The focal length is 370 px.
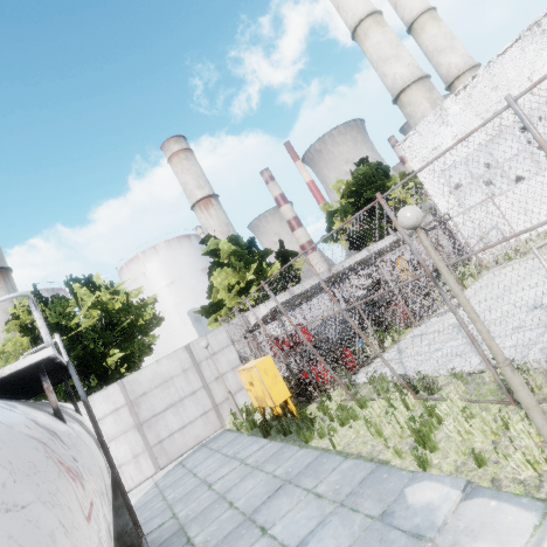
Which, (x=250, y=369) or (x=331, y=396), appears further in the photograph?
(x=250, y=369)

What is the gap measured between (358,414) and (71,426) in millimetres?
6390

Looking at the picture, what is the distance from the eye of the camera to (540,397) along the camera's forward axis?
6063 millimetres

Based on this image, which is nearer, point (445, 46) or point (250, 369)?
point (250, 369)

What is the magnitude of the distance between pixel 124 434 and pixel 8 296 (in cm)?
1226

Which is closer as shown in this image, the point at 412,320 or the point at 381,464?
the point at 381,464

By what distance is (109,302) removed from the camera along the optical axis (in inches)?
770

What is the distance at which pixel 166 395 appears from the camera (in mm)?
15824

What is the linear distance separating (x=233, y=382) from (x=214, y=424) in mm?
1784

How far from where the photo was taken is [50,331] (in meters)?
17.3

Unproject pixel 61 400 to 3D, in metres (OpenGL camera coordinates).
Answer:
(-9.97, -5.82, -18.29)

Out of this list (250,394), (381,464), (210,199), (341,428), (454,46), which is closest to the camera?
(381,464)

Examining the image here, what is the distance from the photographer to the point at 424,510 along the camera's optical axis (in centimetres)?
515

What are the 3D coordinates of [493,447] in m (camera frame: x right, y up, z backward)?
(3.11, -2.41, -5.60)

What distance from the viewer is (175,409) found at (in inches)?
624

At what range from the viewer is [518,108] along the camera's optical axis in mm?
4424

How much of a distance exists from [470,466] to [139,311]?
17.9m

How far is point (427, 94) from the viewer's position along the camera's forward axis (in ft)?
80.7

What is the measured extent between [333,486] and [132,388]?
35.2 feet

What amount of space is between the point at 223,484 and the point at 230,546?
313 cm

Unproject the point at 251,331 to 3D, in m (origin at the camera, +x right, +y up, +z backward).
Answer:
(-0.85, -2.16, -14.92)

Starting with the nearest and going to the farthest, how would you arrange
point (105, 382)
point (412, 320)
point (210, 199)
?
1. point (412, 320)
2. point (105, 382)
3. point (210, 199)

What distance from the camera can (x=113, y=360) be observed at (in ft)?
60.1
